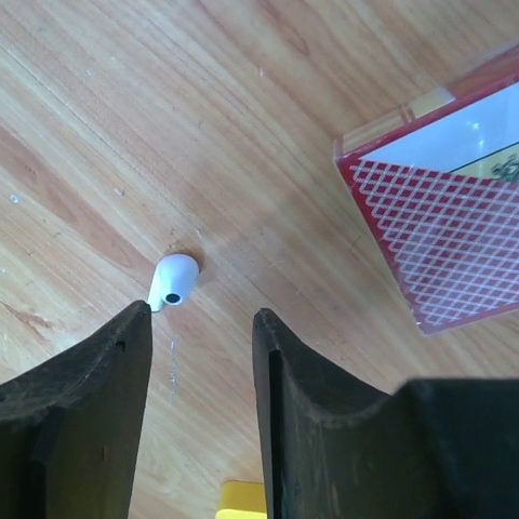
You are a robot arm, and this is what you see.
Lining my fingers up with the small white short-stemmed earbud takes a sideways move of 1.0 centimetres left.
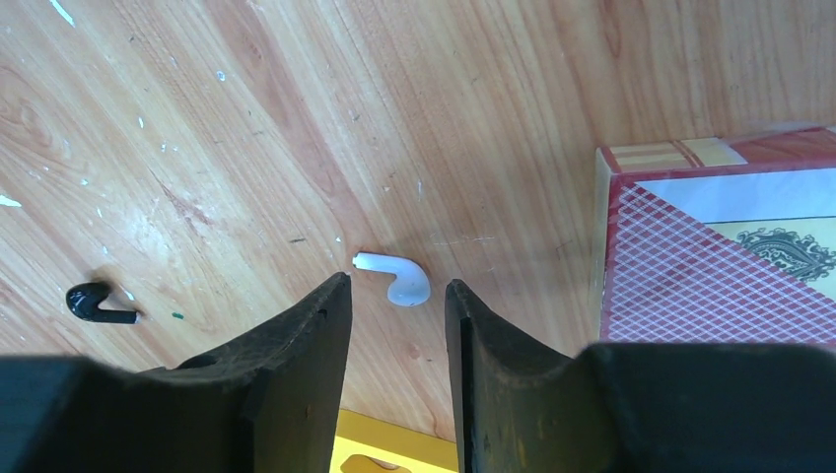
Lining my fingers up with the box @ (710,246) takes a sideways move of 8.9 centimetres right.
